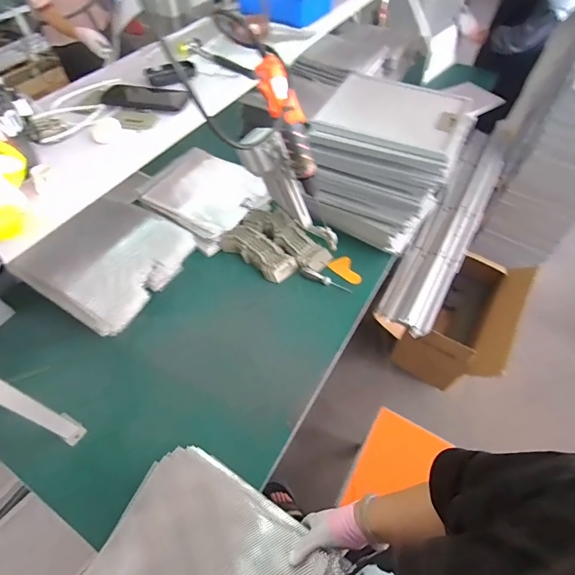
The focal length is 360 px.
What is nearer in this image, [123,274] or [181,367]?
[123,274]

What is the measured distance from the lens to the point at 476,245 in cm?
207.2

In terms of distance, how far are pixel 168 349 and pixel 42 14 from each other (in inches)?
58.63

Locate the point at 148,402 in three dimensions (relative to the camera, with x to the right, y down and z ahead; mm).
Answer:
(-393, 325, 1013)

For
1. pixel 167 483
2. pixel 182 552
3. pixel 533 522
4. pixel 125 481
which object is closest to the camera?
pixel 533 522

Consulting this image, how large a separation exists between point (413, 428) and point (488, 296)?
2.439 feet

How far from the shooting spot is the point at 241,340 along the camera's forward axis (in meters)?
1.12

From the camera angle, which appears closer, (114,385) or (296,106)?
(296,106)

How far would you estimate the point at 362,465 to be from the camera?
100.1 cm

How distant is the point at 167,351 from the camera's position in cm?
105.9

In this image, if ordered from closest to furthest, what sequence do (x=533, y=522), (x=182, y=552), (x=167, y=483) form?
(x=533, y=522) < (x=182, y=552) < (x=167, y=483)

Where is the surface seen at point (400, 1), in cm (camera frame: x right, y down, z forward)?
(51.9, -131.5, 165.1)

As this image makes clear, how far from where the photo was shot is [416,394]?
1402 millimetres

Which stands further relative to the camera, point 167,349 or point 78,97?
point 167,349

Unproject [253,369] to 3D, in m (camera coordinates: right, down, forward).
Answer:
(-0.105, 0.253, 1.114)

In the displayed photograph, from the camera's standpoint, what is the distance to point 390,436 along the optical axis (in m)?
1.01

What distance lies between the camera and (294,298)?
1.10 metres

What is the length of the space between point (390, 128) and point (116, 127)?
68.0cm

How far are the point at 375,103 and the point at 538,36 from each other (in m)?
1.15

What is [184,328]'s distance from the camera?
108.3 centimetres

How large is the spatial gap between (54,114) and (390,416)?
108.4 cm

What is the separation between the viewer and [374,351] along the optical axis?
140.0 cm

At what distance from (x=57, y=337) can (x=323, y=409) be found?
0.97 metres
